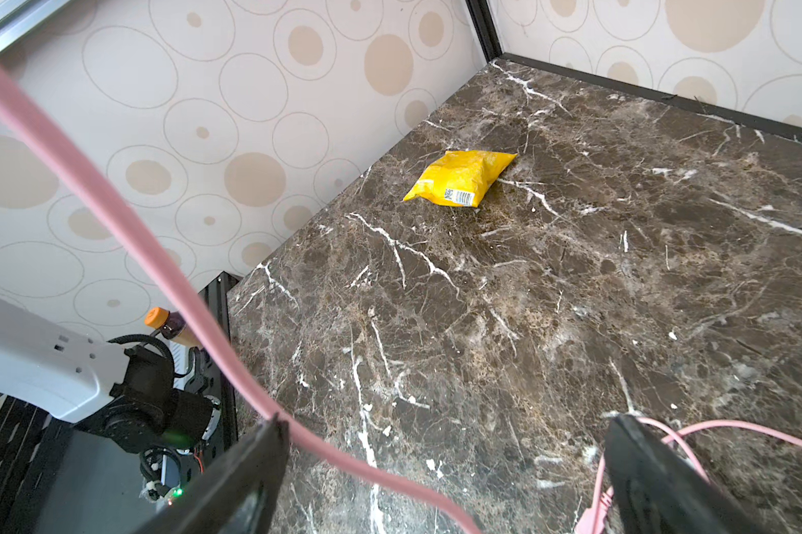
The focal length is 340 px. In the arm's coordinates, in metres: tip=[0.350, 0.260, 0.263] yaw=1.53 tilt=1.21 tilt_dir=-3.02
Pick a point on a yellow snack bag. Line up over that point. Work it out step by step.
Yellow snack bag: at (458, 177)
Spot straight below the gripper: (574, 509)
Gap right in the picture ≈ -0.062 m
Gap up in the picture ≈ 0.338 m
Picture right, in the arm's axes = (cos(yaw), sin(yaw)) = (cos(1.53), sin(1.53)) = (0.041, 0.999)
Picture up, in the arm's axes = (-sin(yaw), cos(yaw)) = (-0.999, 0.041)
Move = gap right × picture right + gap up × picture up = -0.062 × (0.041, 0.999) + 0.338 × (-0.999, 0.041) = (-0.340, -0.048) m
New position = tip + move = (0.350, 0.260) + (-0.340, -0.048) = (0.010, 0.212) m
Distance to move = √((-0.340)² + (-0.048)²) = 0.343 m
Already lined up (within 0.02 m)? 0.343 ≥ 0.02, so no
